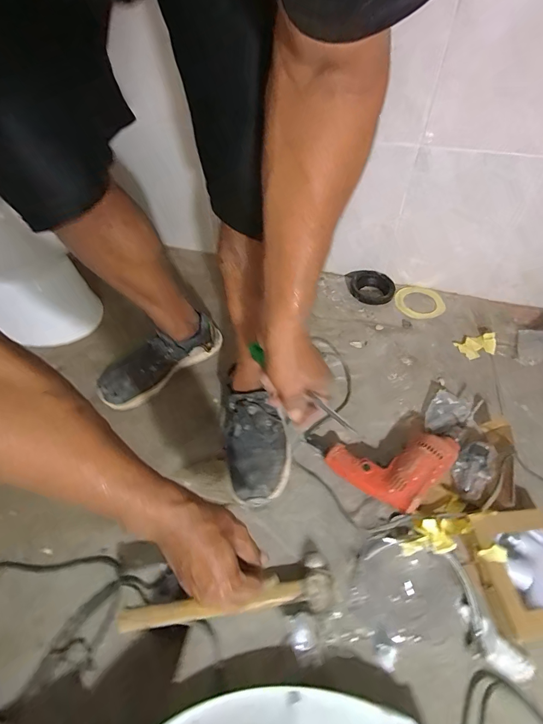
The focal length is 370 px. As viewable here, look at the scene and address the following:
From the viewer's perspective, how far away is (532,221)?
2.590 feet

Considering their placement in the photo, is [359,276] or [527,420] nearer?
[527,420]

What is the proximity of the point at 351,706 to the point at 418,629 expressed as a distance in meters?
0.139

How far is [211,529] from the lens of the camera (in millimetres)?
359

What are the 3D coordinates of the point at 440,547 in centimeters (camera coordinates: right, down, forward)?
(26.4, 28.9, 57.1)

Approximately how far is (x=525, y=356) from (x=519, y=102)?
1.657 feet

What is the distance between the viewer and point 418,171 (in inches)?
31.70

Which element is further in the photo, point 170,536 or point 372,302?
point 372,302

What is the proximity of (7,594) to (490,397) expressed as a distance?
100.3cm

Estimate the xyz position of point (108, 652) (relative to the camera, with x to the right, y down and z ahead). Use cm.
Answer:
(-25.0, 44.7, 56.4)

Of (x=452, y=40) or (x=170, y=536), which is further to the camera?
(x=452, y=40)

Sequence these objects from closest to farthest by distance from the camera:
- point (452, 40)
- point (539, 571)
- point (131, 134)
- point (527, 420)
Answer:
1. point (539, 571)
2. point (452, 40)
3. point (527, 420)
4. point (131, 134)

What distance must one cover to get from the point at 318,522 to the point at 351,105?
1.916 feet

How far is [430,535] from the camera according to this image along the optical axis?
58.5cm

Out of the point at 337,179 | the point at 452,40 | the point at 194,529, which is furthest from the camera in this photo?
the point at 452,40

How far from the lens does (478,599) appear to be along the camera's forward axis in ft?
1.776

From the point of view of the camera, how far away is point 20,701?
53.4cm

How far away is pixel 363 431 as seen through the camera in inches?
28.77

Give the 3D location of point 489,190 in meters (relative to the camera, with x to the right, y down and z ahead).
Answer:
(0.464, -0.365, 0.778)

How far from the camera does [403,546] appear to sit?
582 millimetres

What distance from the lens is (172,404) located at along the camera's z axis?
75.6cm

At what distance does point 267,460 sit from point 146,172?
0.815 metres

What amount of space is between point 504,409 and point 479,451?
16.8cm
